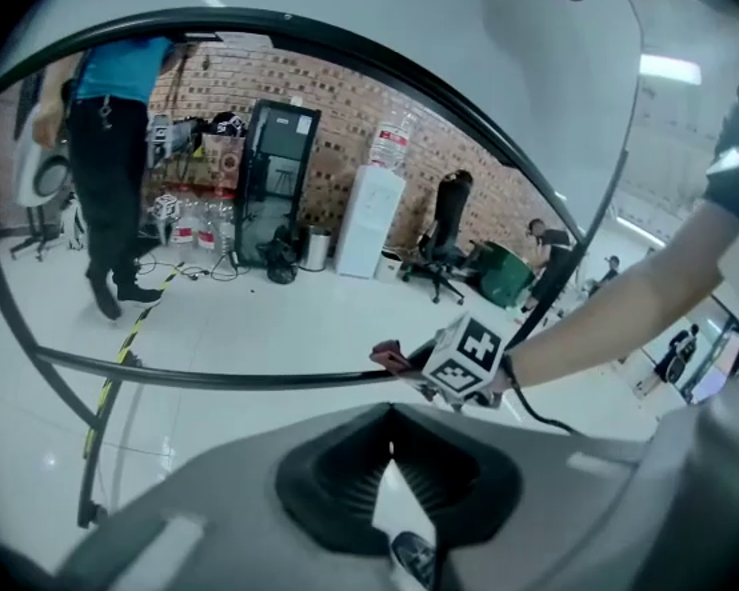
With the spot at pixel (359, 335) as zero, what's the depth of the spot at pixel (520, 288), in feet?
Answer: The gap is 3.3 ft.
Of the two, the spot at pixel (328, 226) and the spot at pixel (411, 267), which is closest to the camera?
Answer: The spot at pixel (328, 226) is closer to the camera.
Measure how far the spot at pixel (520, 288) and the spot at pixel (328, 226) are from each other. (in feet)
Answer: Approximately 7.2 ft.
Need depth of the spot at pixel (322, 311) from the camera. (in feet)
Answer: That's 3.6 ft.
Say whether the spot at pixel (442, 150) sits closer to the lens than the spot at pixel (339, 316) does. Write 1 for yes and 0 for no.
Answer: 0
